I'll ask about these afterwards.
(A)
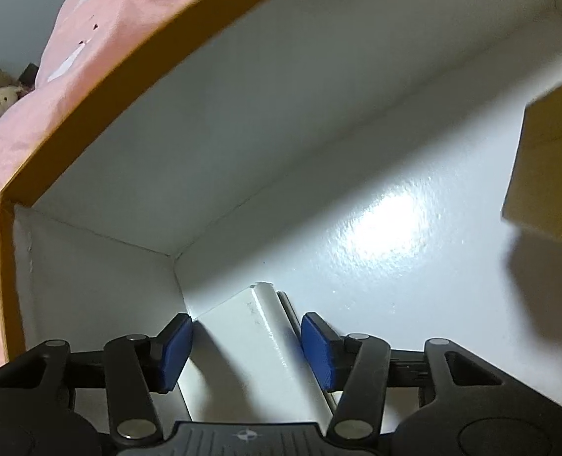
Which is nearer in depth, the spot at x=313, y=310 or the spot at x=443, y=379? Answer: The spot at x=443, y=379.
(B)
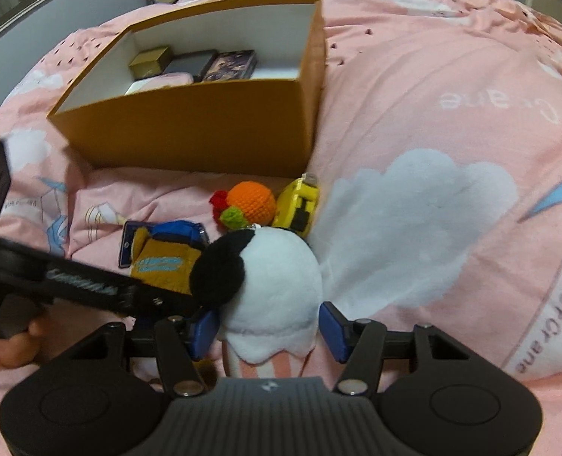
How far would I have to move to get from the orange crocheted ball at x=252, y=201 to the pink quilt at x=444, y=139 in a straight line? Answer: 0.150 m.
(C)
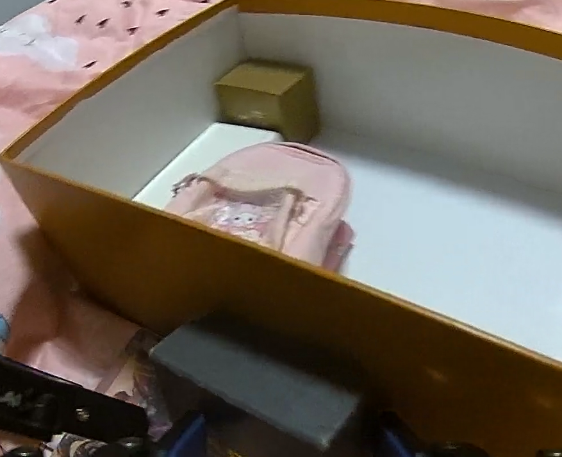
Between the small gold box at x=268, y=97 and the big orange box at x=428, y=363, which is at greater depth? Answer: The small gold box.
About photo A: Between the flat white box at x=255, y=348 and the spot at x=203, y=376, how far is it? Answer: 0.031 m.
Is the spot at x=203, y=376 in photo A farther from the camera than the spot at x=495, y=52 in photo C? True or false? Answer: False.
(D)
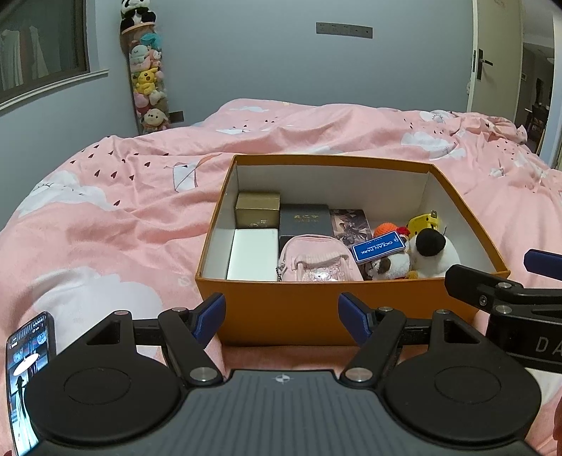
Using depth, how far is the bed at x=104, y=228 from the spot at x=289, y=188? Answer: 0.269 m.
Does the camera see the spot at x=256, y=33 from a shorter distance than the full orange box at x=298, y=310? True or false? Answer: False.
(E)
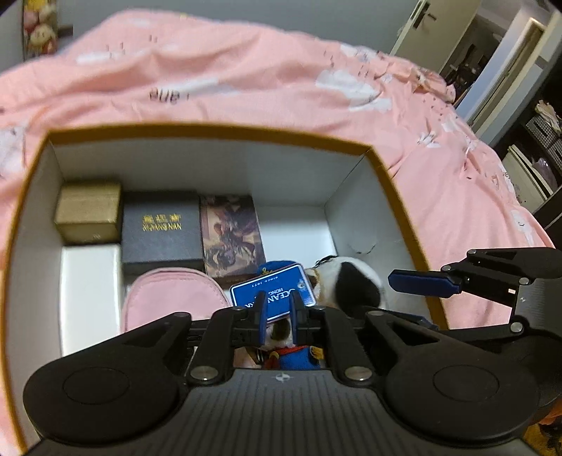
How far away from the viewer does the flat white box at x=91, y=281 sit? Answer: 0.173 m.
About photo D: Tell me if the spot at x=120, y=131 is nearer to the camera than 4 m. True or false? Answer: True.
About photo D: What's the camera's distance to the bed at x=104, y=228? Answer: 0.294 m.
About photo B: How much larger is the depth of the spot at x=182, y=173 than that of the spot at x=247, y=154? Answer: 0.041 m.
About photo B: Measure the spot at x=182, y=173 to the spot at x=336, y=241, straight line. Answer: 0.191 m.
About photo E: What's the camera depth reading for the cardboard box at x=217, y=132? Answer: 0.189 m.
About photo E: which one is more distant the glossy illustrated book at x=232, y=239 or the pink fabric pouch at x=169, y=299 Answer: The glossy illustrated book.
